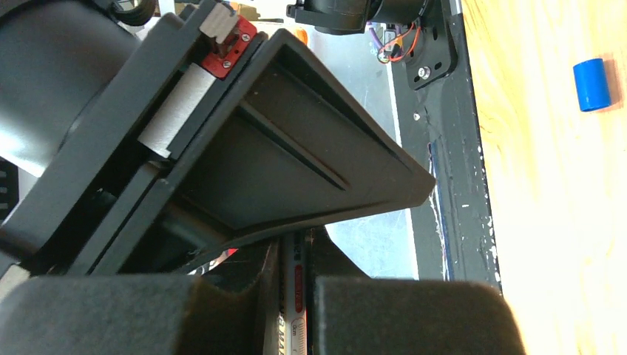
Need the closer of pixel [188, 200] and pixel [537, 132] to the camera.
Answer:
pixel [188, 200]
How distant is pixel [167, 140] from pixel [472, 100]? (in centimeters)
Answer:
~29.9 cm
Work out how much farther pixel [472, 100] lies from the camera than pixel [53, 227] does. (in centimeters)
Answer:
~22.9 cm
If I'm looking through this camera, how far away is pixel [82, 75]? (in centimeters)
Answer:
~8.4 cm
